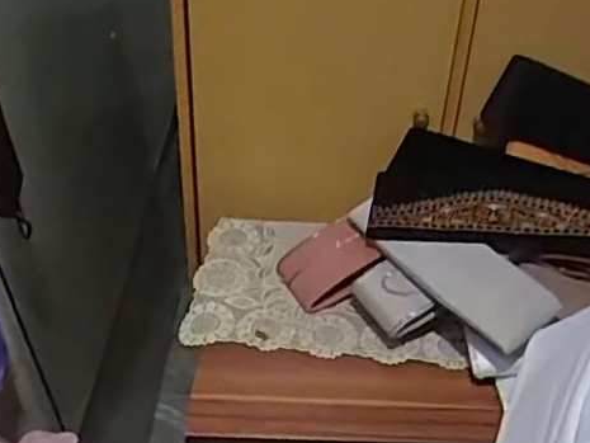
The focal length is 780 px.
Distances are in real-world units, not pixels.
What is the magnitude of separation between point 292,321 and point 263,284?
76 mm

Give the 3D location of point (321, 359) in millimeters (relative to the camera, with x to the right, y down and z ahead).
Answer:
(32, 166, 935)

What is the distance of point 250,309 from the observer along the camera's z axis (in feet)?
3.27

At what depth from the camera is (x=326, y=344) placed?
3.106 ft

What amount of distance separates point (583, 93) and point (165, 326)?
1.09 meters

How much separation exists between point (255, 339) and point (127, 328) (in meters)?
0.89

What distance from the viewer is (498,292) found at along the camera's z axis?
0.92 m

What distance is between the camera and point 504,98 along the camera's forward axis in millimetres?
1065

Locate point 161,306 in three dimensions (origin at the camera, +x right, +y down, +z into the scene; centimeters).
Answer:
(-30.4, 19.5, 180.3)

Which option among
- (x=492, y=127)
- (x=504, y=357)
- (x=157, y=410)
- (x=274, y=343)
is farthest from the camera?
(x=157, y=410)

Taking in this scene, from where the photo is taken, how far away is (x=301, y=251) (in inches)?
41.76

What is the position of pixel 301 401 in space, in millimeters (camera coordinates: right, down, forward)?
(7, 203, 881)

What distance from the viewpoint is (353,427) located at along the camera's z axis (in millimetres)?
860

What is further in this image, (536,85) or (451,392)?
(536,85)

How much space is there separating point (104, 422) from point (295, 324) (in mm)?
878

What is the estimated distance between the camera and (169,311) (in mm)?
1815

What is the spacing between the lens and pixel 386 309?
95.5 centimetres

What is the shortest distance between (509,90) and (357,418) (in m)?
0.49

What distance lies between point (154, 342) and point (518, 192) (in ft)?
3.49

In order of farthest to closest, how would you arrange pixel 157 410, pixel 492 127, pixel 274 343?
pixel 157 410
pixel 492 127
pixel 274 343

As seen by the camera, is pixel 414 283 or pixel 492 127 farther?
pixel 492 127

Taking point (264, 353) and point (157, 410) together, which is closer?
point (264, 353)

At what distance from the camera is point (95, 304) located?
173.0 cm
